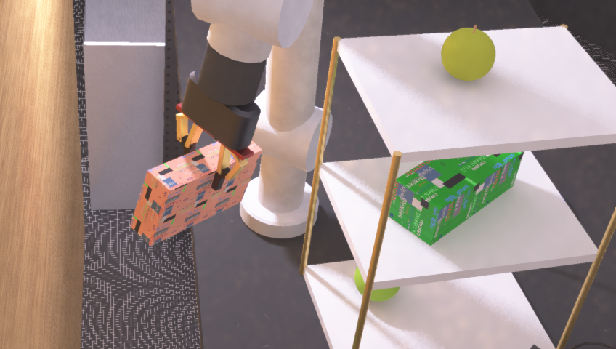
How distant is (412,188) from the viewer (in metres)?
1.255

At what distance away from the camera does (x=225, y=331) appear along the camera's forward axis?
141.2cm

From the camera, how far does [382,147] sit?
1.787 m

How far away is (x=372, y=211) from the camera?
1.311m

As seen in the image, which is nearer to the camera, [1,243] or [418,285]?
[1,243]

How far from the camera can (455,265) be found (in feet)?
4.096

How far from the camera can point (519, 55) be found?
4.137ft

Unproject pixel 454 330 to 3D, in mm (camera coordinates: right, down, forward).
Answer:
(218, 232, 1441)

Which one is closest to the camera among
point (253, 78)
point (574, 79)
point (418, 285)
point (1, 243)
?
point (1, 243)

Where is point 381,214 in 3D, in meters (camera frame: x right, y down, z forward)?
(0.086, 0.046, 1.130)

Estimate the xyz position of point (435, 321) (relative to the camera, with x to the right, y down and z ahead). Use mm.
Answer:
(191, 220, 1451)

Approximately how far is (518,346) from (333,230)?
35.7 cm

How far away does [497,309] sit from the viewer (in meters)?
1.484

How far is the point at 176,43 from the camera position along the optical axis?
6.495ft

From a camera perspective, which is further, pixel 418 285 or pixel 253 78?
pixel 418 285

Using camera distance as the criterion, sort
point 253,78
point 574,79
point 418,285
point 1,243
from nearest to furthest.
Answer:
point 1,243 → point 253,78 → point 574,79 → point 418,285

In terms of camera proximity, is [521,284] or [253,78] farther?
[521,284]

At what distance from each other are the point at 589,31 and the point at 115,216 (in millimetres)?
2024

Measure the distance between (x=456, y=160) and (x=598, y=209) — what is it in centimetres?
51.9

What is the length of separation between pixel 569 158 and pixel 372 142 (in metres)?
0.376

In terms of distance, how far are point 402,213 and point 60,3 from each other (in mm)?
865

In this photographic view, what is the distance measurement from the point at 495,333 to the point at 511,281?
4.73 inches

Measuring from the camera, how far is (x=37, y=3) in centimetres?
132.5
